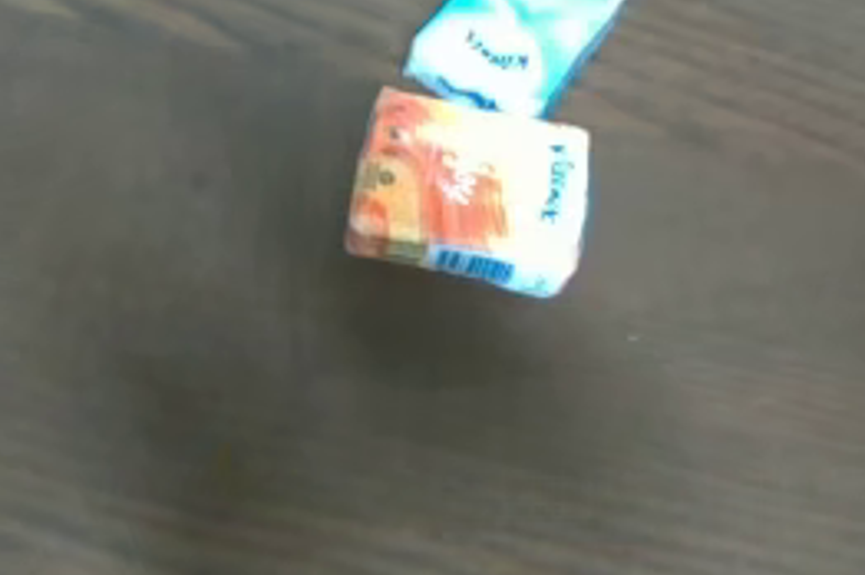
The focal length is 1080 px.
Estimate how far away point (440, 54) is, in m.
0.373
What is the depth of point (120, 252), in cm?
34.2
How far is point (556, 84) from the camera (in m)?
0.375
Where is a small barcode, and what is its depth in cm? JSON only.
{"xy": [490, 269], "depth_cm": 34.7}
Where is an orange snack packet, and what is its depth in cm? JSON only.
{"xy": [467, 206], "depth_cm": 34.3}
